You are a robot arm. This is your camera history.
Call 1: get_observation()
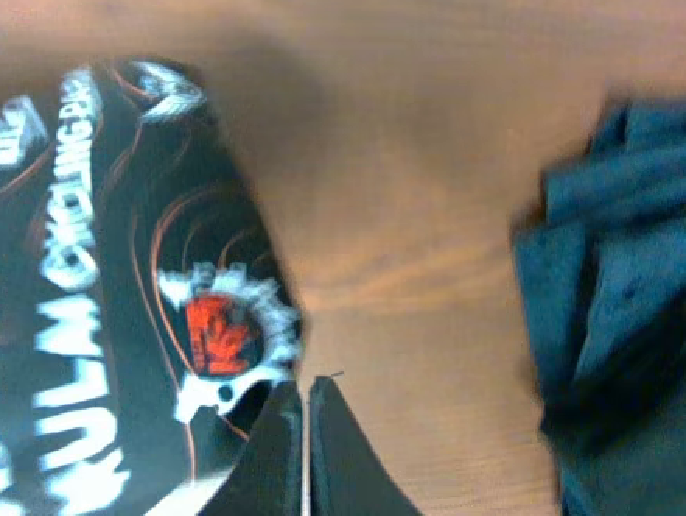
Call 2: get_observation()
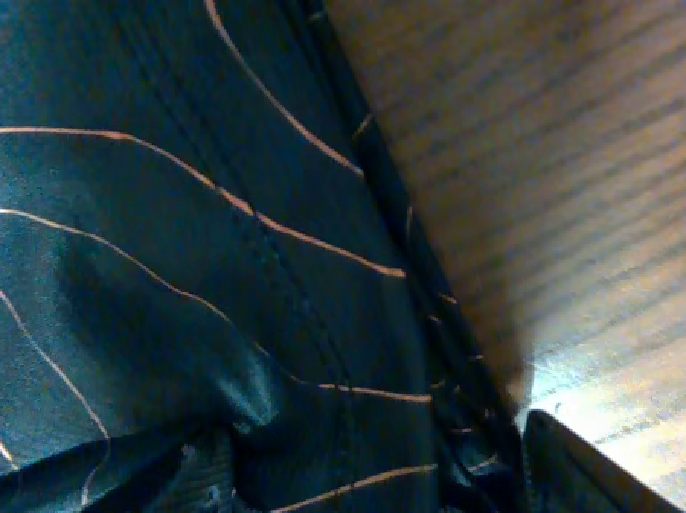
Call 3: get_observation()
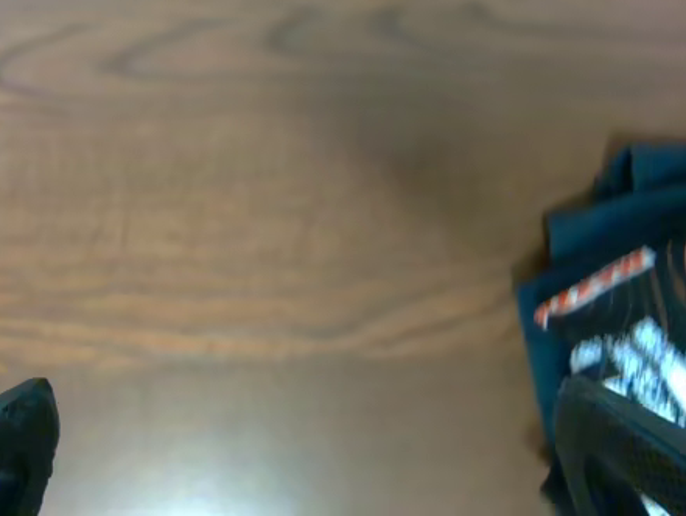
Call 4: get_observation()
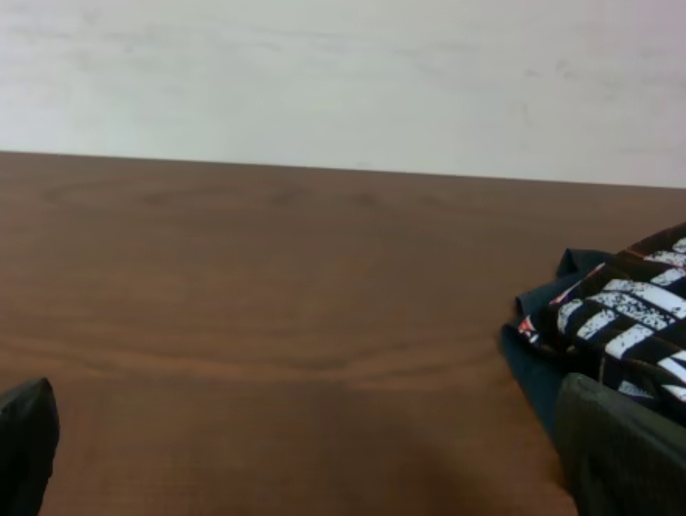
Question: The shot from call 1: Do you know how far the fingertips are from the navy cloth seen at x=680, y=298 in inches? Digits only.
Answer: 12.8

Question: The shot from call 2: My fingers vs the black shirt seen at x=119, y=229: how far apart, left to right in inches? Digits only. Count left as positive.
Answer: 1.6

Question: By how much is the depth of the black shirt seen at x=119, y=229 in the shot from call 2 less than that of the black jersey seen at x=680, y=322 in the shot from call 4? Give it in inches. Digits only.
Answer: 6.5

